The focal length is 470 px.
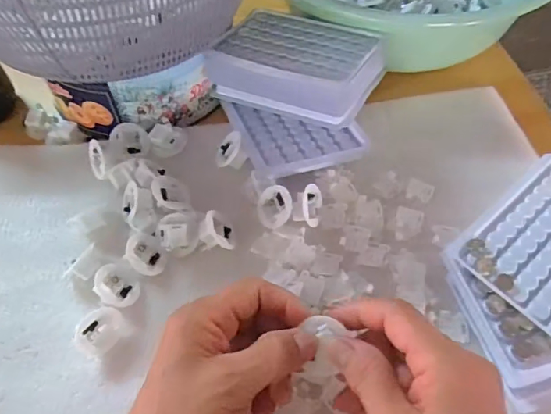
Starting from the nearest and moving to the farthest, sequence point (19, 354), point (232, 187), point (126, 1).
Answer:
1. point (126, 1)
2. point (19, 354)
3. point (232, 187)

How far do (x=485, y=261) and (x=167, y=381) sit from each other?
21.4cm

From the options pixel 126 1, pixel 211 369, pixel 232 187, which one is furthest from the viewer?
pixel 232 187

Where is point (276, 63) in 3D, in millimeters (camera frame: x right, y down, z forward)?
(1, -114, 376)

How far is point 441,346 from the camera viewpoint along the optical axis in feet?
0.732

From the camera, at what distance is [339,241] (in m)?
0.357

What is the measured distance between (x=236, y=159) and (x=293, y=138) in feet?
0.167

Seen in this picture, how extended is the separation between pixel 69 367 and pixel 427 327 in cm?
23.3

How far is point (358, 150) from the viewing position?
0.383 metres

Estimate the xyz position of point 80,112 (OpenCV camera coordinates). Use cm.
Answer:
(-17.5, -8.5, 42.3)

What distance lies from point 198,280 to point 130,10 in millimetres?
188

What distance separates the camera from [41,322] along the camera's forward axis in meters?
0.331

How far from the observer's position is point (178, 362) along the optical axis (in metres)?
0.235

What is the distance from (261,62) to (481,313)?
0.248 m

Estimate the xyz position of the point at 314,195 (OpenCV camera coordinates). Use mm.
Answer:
(29, -9, 359)

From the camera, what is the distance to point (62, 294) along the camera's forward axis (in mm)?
341

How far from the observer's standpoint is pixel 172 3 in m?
0.305

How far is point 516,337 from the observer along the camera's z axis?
0.295 m

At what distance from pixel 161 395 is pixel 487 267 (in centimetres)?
21.6

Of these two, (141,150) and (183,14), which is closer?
(183,14)

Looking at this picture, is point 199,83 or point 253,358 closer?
point 253,358

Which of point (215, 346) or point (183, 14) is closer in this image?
point (215, 346)

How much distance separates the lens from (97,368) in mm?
313
